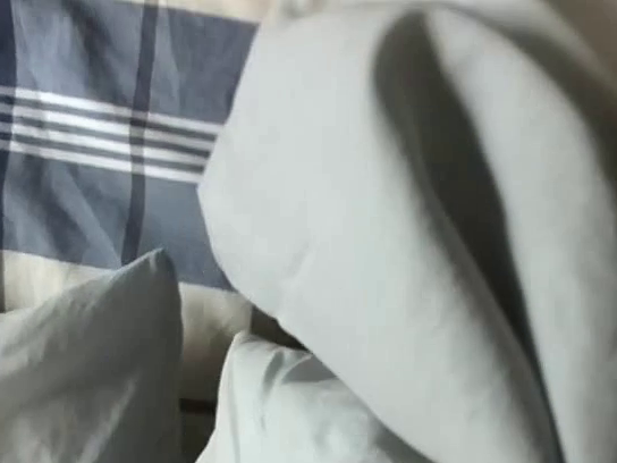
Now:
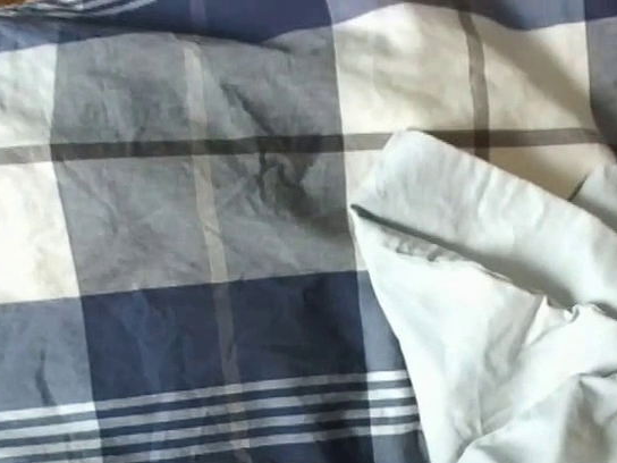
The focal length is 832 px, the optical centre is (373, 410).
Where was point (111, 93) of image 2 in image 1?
out of view
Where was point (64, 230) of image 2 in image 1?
out of view
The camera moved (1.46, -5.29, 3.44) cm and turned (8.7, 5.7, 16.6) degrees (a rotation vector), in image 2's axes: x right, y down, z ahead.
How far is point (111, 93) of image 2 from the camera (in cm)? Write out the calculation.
Same point in image 1: out of view, so can't triangulate
Depth by eye ~ 45.5 cm
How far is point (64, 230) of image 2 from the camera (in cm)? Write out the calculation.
Same point in image 1: out of view, so can't triangulate
Depth by eye ~ 45.7 cm
